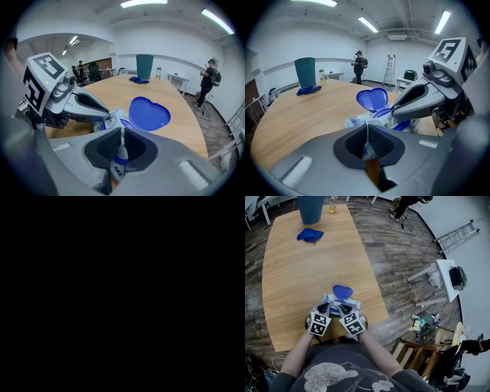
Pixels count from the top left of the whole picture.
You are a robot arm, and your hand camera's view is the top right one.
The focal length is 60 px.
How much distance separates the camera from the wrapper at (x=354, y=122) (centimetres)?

Approximately 12.7 centimetres.

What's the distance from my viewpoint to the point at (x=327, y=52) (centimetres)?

Approximately 191.0 centimetres.

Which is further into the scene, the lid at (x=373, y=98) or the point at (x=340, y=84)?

The farther one is the point at (x=340, y=84).

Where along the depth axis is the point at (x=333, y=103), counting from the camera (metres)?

0.231 metres or so.

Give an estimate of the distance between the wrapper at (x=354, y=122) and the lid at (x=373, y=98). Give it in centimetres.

roughly 9.0 centimetres

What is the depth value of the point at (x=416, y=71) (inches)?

Roughly 98.0 inches.

